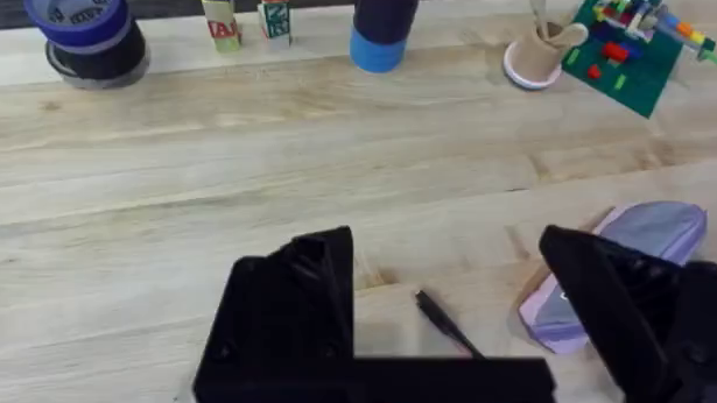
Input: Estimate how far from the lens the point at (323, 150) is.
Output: 53.5 centimetres
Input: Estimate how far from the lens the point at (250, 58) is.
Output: 57.2 centimetres
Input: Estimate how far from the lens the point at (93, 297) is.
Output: 44.6 centimetres
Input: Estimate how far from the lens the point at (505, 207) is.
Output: 53.4 centimetres
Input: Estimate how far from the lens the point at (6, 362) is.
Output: 41.6 centimetres
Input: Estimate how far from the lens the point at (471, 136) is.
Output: 56.5 centimetres
